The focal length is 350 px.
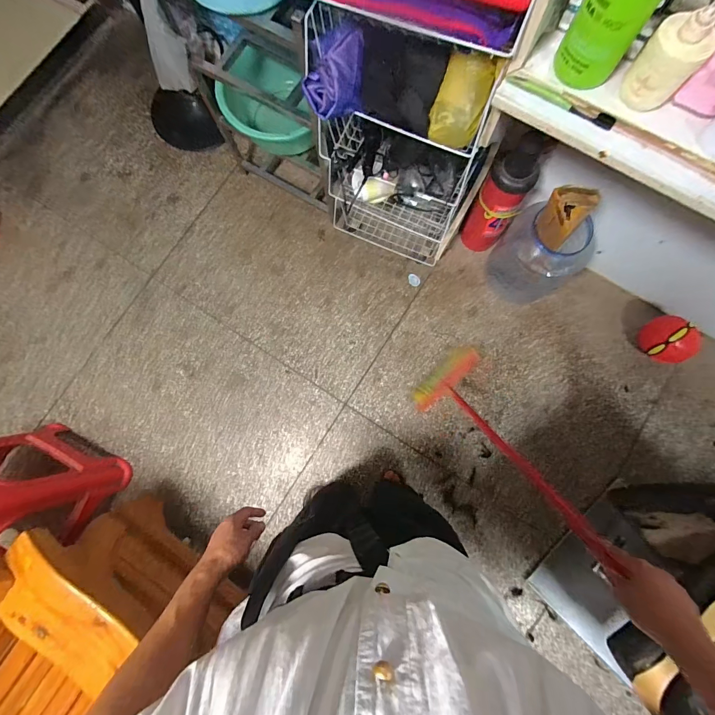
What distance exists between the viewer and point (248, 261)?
1360 millimetres

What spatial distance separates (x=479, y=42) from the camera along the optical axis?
0.576m

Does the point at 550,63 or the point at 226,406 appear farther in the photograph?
the point at 226,406

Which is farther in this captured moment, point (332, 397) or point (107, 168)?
point (107, 168)

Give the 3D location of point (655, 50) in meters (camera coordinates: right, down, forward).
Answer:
(0.409, -0.422, 0.486)

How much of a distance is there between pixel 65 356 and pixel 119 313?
250 millimetres

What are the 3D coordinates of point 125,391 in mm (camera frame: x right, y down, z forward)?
(-839, 125, 1281)

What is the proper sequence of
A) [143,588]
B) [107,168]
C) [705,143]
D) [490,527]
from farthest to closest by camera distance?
[107,168]
[490,527]
[143,588]
[705,143]

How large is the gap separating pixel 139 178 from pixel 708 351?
2.240m

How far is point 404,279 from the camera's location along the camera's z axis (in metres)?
1.328

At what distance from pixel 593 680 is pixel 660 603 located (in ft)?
3.481

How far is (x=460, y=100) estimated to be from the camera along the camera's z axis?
67.5 cm

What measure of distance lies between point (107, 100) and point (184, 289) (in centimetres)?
94.5

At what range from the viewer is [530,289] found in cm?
126.3

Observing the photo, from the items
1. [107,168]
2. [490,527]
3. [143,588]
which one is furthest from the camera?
[107,168]

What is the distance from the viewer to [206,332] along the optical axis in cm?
131.8

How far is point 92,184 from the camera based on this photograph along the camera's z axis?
1438 mm

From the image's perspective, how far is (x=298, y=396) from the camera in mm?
1267

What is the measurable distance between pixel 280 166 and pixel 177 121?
48.9 centimetres

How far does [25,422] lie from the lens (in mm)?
1265

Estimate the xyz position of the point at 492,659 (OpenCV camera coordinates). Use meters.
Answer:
(0.077, 0.172, 0.202)

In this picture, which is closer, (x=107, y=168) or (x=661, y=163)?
(x=661, y=163)

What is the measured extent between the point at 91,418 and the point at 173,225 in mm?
782
